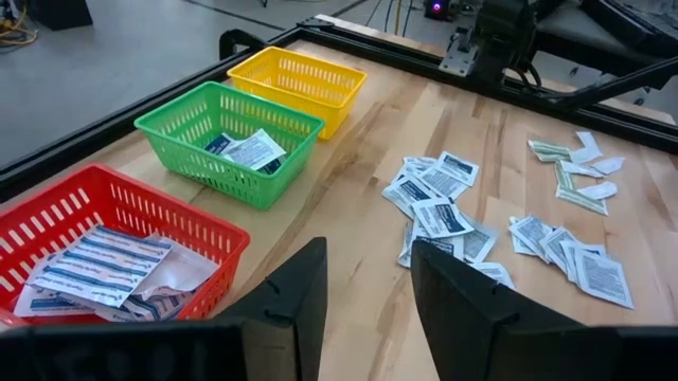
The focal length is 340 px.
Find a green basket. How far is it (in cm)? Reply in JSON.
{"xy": [215, 110], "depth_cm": 40.3}
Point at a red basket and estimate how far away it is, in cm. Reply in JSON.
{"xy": [102, 197], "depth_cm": 27.7}
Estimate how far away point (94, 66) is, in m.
2.234
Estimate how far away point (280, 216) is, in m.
0.334
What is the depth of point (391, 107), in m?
0.530
